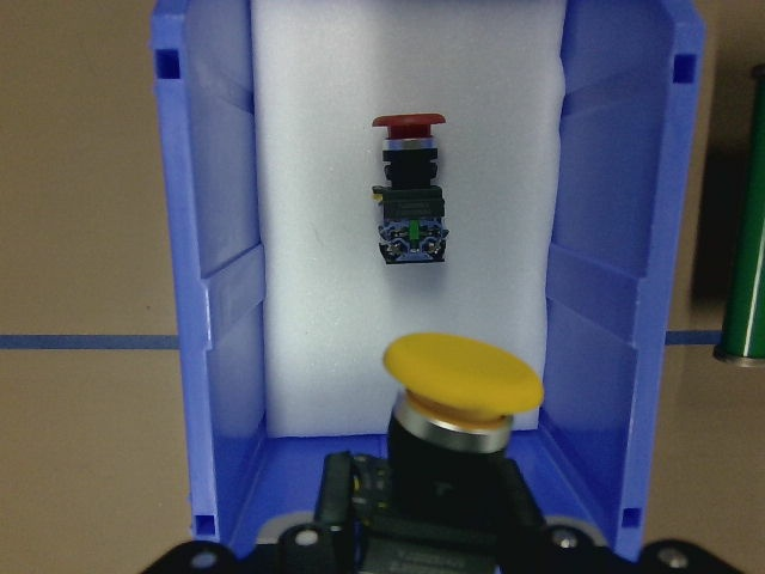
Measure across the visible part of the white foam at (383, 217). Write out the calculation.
Actual size ≈ 17.0 cm
Endpoints: (261, 217), (551, 217)
Size in pixels = 551 - 261 = 290 px
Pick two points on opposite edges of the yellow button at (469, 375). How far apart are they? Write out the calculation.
Actual size ≈ 4.5 cm
Endpoints: (386, 349), (542, 398)
Size in pixels = sqrt((542 - 386)^2 + (398 - 349)^2) = 164 px
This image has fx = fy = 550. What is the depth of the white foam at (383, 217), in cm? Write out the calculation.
Distance = focal length * actual size / size in pixels = 550 * 17.0 / 290 = 32.2 cm
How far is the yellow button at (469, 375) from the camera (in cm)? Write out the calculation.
Distance = focal length * actual size / size in pixels = 550 * 4.5 / 164 = 15.1 cm
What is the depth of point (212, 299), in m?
0.229
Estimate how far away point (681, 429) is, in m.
0.393
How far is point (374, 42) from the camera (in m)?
0.305
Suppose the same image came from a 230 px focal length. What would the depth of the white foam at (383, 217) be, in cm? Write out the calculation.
Distance = focal length * actual size / size in pixels = 230 * 17.0 / 290 = 13.5 cm
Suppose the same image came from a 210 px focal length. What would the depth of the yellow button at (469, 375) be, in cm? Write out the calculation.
Distance = focal length * actual size / size in pixels = 210 * 4.5 / 164 = 5.8 cm
